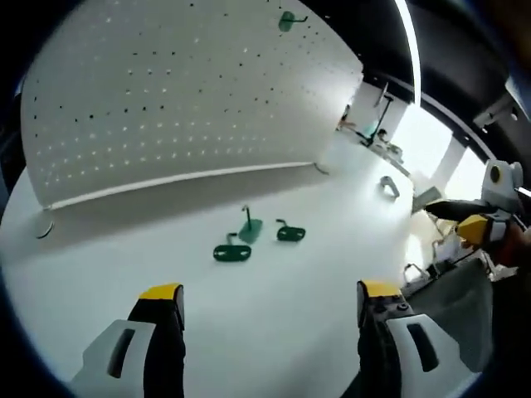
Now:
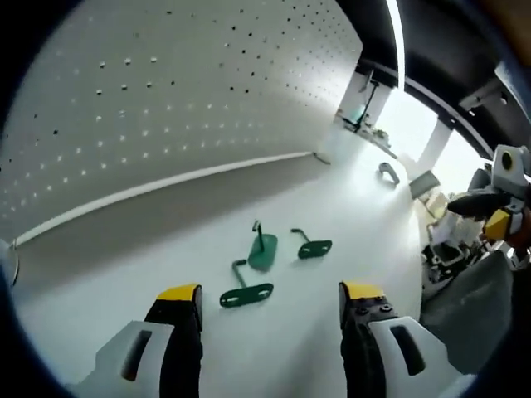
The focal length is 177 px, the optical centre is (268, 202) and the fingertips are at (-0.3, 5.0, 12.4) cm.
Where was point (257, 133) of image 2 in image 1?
[258, 141]
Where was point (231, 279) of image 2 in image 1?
[224, 242]
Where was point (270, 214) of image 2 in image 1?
[262, 207]
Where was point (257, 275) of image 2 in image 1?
[242, 243]
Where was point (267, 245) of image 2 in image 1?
[254, 226]
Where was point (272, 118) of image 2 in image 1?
[273, 129]
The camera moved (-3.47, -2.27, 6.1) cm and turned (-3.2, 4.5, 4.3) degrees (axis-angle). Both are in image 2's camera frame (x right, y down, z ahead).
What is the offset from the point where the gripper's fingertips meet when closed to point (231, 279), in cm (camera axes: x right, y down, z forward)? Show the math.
Match in image 1: (224, 242)
Lens distortion: too large to triangulate
Depth ~ 14.1 cm
Right of the camera ~ -3.2 cm
Down from the camera ~ 6.7 cm
From the fingertips = (right, down, depth) - fingertips = (-3.2, 6.7, 14.1) - (-0.3, 5.0, 12.4) = (-2.9, 1.7, 1.7) cm
Would the fingertips close on that exact spot? no
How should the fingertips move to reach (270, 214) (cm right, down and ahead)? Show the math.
Match in image 1: (262, 207)
Lens distortion: small
With the camera's turn undone = (262, 207) rotated by (3.2, -4.5, -4.3) degrees = (248, 198)
Shift in x = 248 - 270 = -22 px
Pixels from centre = 248 - 268 = -20 px
Depth = (focal length * move right - pixels from centre * move ahead) / shift = (177 * (-3.47) - (-20) * 6.1) / (-22) = (-614.19 - (-122)) / (-22) = -492.19 / (-22) = 22.4 cm
Right of the camera = (x - centre x) * depth / focal length = (270 - 268) * 22.4 / 177 = 0.3 cm
Down from the camera = (y - centre y) * depth / focal length = (214 - 202) * 22.4 / 177 = 1.5 cm
From the fingertips = (right, down, depth) - fingertips = (0.3, 1.5, 22.4) - (-0.3, 5.0, 12.4) = (0.6, -3.5, 10.0) cm
Would the fingertips close on that exact spot? no
